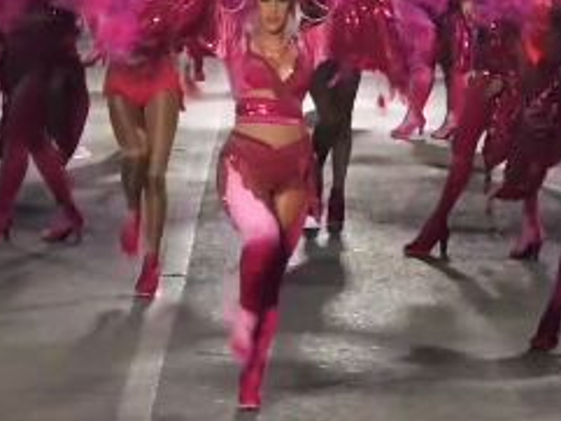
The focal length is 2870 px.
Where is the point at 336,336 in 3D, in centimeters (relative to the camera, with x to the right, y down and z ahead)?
(25, 56, 1281)

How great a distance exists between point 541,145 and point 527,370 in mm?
1755

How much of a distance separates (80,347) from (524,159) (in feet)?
8.16

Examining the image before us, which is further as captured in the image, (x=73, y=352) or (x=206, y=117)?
(x=206, y=117)

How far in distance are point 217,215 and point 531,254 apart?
2.18 m

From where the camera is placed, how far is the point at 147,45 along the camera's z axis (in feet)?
41.1

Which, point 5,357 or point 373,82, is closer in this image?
point 5,357

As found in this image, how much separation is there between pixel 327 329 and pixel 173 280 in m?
1.47

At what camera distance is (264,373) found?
11.8m

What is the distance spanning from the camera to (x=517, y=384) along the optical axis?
38.8 ft

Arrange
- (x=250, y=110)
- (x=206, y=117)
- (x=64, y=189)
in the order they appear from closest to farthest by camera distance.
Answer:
(x=250, y=110) < (x=64, y=189) < (x=206, y=117)

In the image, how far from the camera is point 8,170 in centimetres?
1520

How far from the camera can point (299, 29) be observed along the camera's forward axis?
11271 mm

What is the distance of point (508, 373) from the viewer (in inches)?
475

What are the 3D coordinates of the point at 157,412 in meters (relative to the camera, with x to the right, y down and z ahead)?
(-0.48, 0.79, 11.15)

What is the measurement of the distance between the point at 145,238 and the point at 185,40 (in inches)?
77.1

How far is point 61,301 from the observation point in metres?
13.6

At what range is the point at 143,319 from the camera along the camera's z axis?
13.2 m

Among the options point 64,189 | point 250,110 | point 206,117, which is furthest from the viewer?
point 206,117

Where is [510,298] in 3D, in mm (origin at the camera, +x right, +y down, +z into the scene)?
(1112, 427, 13873)

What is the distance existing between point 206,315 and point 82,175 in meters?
4.92

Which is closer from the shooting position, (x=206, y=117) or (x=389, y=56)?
(x=389, y=56)

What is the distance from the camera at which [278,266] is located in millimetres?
10997
